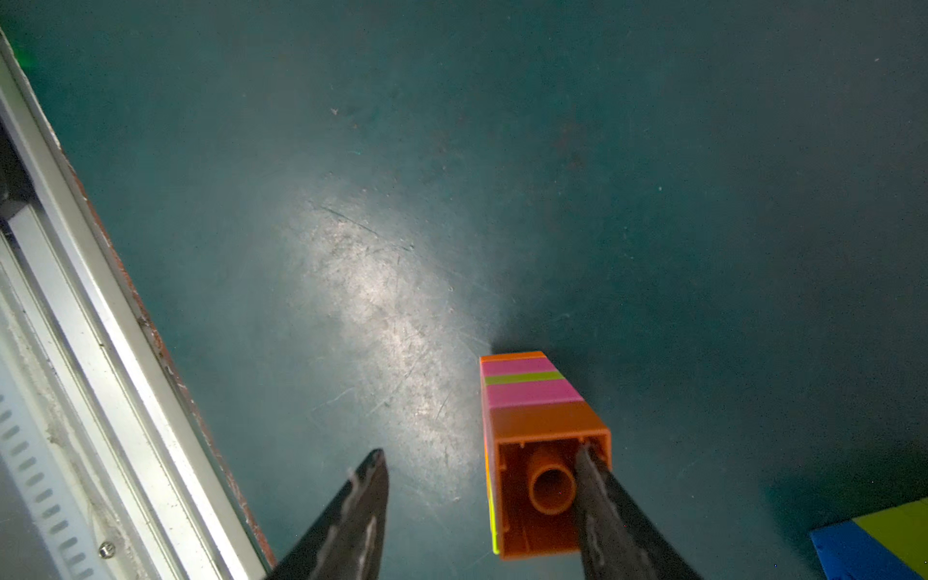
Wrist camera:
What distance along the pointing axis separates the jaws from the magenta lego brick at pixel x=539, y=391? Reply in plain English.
To be level with the magenta lego brick at pixel x=539, y=391, the gripper must still advance 1.2 inches.
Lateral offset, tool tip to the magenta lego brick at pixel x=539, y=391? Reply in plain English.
To be in line with the magenta lego brick at pixel x=539, y=391, the fingertips should slide 0.9 inches to the right.
